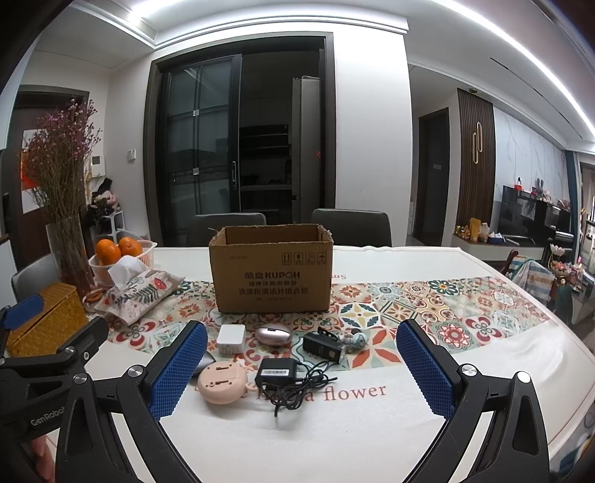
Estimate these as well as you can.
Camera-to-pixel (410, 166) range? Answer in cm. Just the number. 149.5
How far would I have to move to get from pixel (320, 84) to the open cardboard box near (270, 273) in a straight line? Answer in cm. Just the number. 167.2
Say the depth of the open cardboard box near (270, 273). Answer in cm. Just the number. 41.1
